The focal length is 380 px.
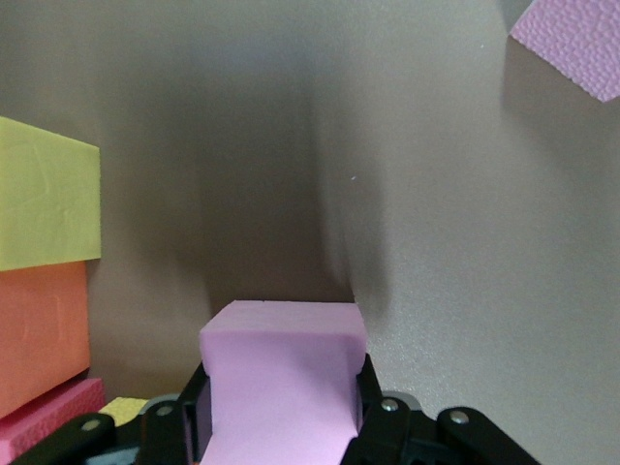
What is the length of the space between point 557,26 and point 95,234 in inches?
9.68

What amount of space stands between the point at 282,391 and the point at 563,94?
0.195m

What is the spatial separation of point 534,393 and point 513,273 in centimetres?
6.3

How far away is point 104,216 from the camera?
0.663ft

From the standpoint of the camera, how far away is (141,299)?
0.661 feet

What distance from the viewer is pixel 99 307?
0.665 ft

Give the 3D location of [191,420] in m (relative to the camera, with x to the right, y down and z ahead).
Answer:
(-0.039, 0.060, 0.119)

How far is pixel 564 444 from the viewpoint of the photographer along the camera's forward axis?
0.629ft

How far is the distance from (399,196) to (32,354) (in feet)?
0.609

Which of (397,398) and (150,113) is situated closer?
(397,398)

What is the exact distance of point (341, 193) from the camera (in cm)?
19.5

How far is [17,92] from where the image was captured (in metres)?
0.204

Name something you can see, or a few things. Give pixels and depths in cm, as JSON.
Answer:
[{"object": "yellow block", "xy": [47, 199], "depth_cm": 16.4}, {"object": "orange block", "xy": [39, 330], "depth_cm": 16.8}, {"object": "rose-red block", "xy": [48, 418], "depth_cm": 16.2}, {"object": "light pink block", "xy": [283, 379], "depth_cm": 13.5}]

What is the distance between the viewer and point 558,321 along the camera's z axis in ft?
0.626

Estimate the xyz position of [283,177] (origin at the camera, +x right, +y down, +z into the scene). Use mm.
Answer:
(-15, -29, 196)

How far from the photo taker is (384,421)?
0.106 metres

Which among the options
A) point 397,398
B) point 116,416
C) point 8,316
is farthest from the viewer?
point 116,416

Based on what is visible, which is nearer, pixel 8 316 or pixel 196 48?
pixel 8 316
